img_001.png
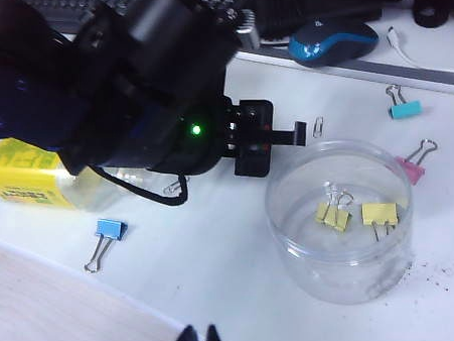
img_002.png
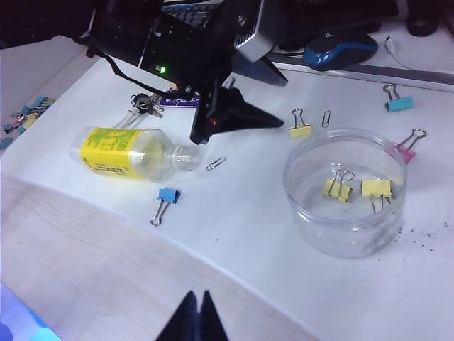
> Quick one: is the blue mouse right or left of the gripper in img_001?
right
